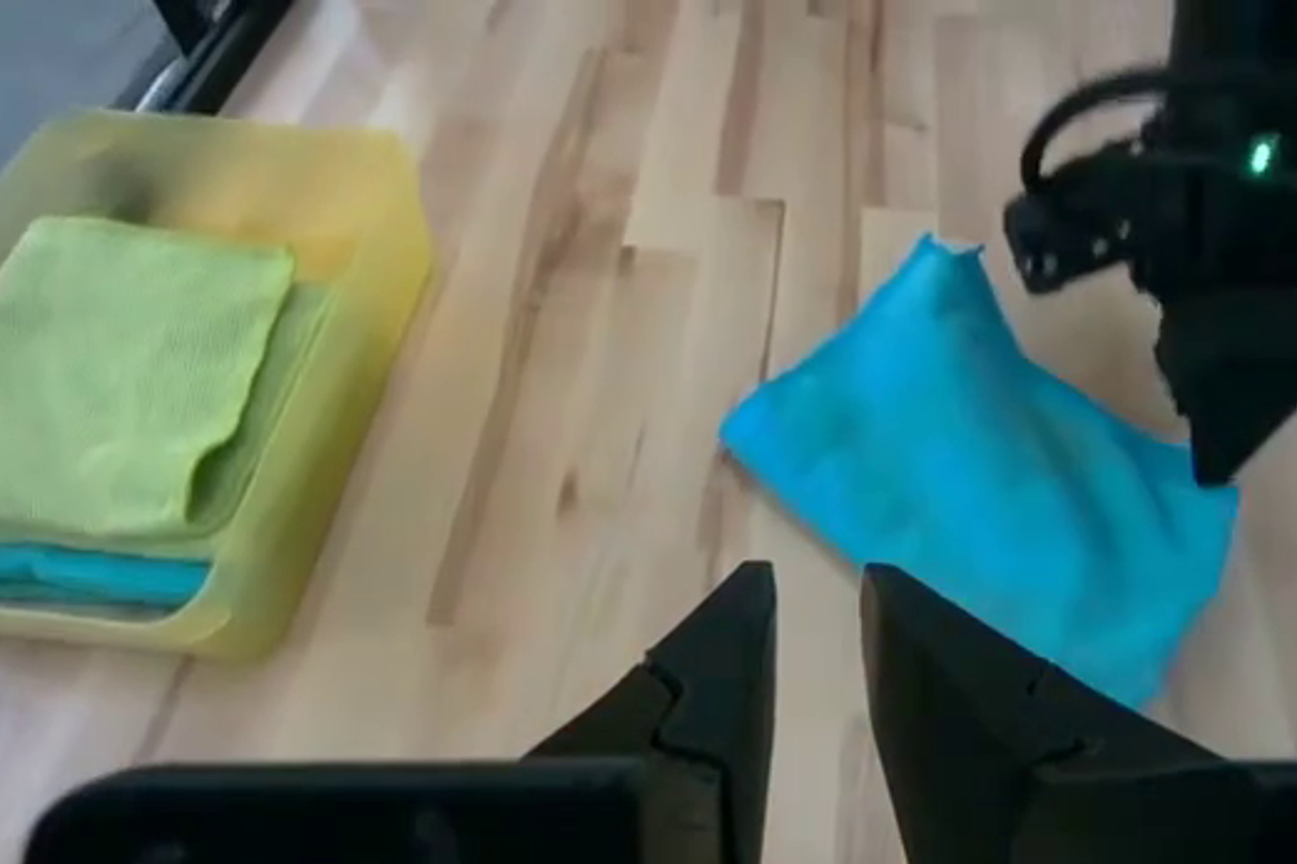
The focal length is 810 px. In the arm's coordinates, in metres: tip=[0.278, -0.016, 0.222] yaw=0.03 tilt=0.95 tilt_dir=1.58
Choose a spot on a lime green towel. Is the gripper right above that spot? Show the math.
Lime green towel: pixel (105, 352)
Where the gripper would land: (759, 852)
Gap right in the image ~ -0.278 m
Gap up in the image ~ 0.182 m
Image right, in the arm's axes = (cos(yaw), sin(yaw)) = (cos(0.03), sin(0.03)) = (1.000, 0.030)
Image up, in the arm's axes = (-sin(yaw), cos(yaw)) = (-0.030, 1.000)
Move = gap right * image right + gap up * image up = -0.278 * (1.000, 0.030) + 0.182 * (-0.030, 1.000) = (-0.283, 0.174) m
Target = tip + move = (0.278, -0.016) + (-0.283, 0.174) = (-0.005, 0.158) m
Distance to move = sqrt((-0.283)**2 + 0.174**2) = 0.332 m
Lined up (within 0.02 m)? 0.332 >= 0.02, so no
